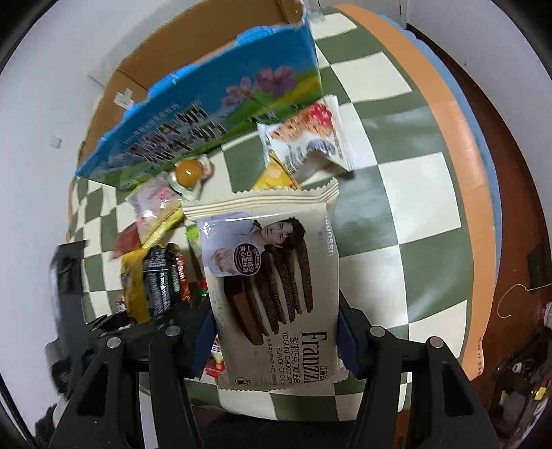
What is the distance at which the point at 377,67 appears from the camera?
0.491ft

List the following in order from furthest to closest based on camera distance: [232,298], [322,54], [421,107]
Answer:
[322,54], [421,107], [232,298]

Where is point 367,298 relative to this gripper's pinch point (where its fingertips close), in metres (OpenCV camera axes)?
(0.071, 0.014, 0.021)

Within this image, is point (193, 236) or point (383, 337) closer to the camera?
point (383, 337)

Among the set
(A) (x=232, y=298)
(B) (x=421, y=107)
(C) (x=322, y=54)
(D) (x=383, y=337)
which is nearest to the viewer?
(D) (x=383, y=337)

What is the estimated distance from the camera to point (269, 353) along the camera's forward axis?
9.1 centimetres

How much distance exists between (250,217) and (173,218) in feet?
0.525

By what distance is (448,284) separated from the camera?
127mm

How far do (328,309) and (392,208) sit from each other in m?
0.105

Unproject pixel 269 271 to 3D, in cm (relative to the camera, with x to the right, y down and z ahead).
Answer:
(-0.2, 1.6, 8.8)

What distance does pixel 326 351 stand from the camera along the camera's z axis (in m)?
0.089

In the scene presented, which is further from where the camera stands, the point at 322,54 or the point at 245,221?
the point at 322,54

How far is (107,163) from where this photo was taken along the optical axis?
0.190m

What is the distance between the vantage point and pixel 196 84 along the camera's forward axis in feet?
0.426

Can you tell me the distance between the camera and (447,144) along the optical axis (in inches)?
4.98

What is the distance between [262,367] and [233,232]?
69 mm

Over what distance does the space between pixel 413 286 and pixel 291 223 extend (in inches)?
4.88

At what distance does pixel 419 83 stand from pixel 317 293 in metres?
0.219

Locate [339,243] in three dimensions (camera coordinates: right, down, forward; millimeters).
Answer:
(50, 8, 163)

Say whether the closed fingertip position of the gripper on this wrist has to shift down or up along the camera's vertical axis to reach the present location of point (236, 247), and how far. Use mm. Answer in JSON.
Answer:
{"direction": "up", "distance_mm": 31}

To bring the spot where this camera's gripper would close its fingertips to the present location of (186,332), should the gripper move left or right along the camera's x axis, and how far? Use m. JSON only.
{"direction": "left", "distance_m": 0.036}

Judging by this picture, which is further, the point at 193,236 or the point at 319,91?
the point at 193,236

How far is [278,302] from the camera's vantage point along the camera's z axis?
9.0cm

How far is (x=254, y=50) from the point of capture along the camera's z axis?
0.358 ft

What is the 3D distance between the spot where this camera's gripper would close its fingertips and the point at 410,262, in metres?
0.107

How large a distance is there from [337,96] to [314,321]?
188mm

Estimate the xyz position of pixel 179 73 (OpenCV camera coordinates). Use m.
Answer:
(-0.073, -0.122, 0.117)
